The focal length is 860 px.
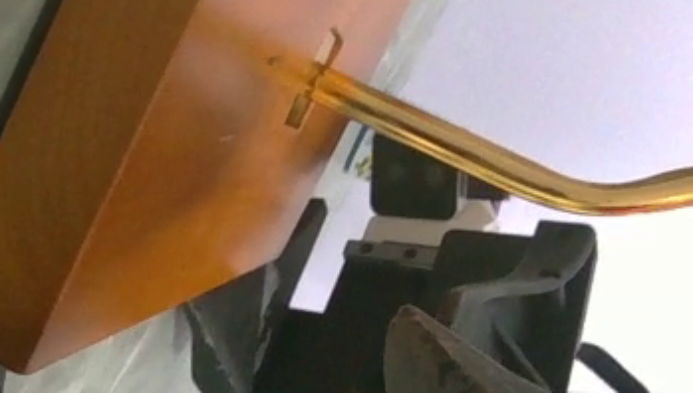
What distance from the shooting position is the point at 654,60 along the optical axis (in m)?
0.789

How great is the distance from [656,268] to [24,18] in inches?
29.08

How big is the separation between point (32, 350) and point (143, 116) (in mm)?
37

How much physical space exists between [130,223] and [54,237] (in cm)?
1.6

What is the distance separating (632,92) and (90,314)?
2.371 ft

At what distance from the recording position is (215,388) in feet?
1.053

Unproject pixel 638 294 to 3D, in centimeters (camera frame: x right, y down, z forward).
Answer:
(24.8, 8.5, 77.8)

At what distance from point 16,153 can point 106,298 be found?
1.27 inches

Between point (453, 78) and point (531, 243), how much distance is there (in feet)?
1.578

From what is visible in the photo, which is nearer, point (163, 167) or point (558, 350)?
point (163, 167)

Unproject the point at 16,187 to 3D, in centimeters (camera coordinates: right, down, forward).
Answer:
(-4.7, -0.1, 11.6)

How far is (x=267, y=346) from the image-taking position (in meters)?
0.338

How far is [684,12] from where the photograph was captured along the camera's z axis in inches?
31.08

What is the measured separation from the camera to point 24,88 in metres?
0.116

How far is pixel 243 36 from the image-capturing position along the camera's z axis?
139 mm

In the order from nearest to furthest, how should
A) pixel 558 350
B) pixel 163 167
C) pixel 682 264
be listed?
pixel 163 167 → pixel 558 350 → pixel 682 264

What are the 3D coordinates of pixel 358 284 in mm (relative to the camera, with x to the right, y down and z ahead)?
(4, 38, 374)

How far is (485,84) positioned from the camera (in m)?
0.798

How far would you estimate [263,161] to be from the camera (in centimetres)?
19.4

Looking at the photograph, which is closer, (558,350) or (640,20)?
(558,350)

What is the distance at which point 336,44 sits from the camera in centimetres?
20.9

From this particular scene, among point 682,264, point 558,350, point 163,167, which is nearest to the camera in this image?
point 163,167

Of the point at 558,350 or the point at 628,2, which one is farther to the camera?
the point at 628,2
